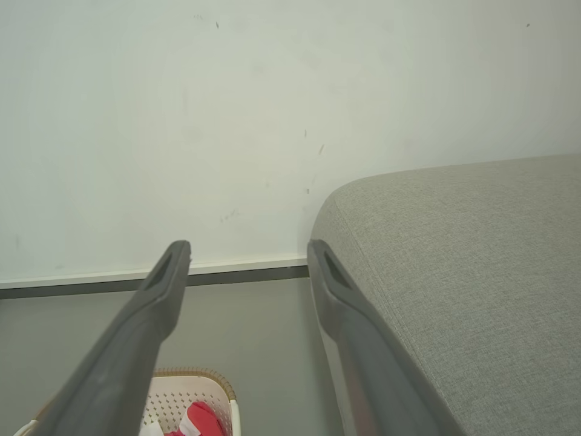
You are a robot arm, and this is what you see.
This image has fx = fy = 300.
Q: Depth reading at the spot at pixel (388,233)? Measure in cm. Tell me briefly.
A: Somewhere near 37.2 cm.
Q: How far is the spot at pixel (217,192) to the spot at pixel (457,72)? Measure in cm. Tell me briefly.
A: Best guess: 52.8 cm.
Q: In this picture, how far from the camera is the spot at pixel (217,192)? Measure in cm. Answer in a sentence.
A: I'd estimate 66.5 cm.
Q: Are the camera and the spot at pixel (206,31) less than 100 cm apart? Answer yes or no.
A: Yes
